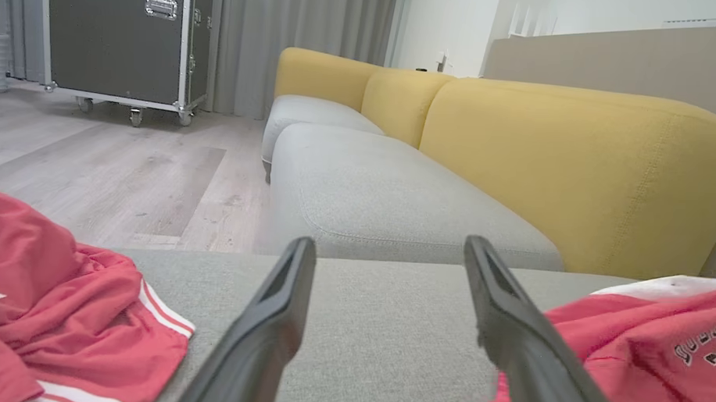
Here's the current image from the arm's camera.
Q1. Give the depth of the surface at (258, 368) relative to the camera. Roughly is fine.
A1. approximately 7 cm

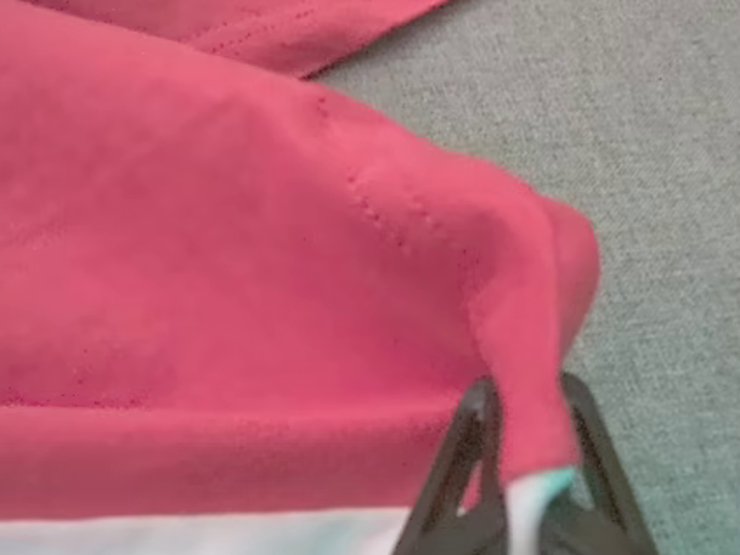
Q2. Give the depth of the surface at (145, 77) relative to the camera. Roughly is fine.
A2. approximately 15 cm

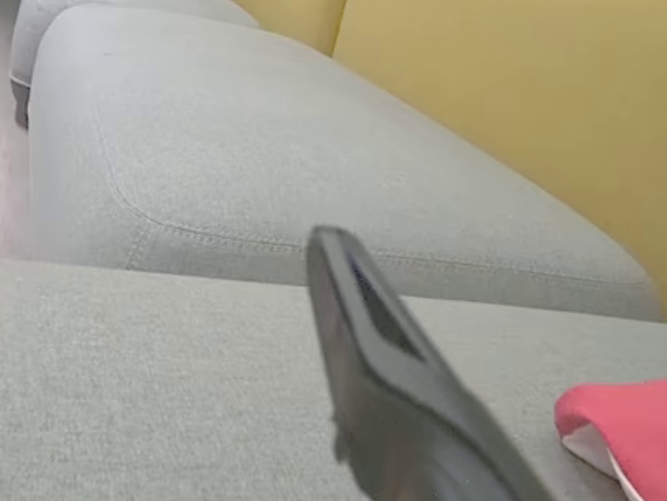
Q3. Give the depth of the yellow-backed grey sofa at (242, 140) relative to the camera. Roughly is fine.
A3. approximately 81 cm

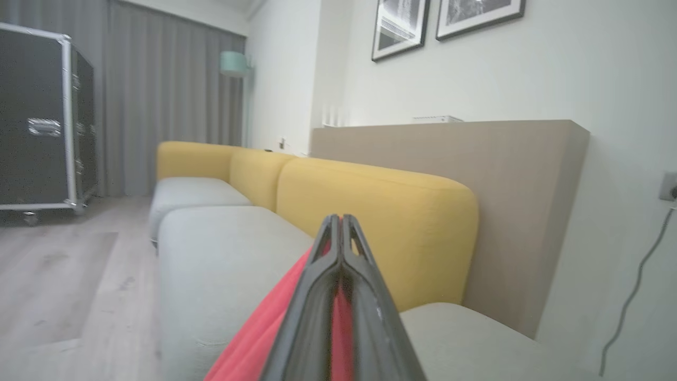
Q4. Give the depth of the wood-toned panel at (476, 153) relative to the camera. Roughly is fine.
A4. approximately 94 cm

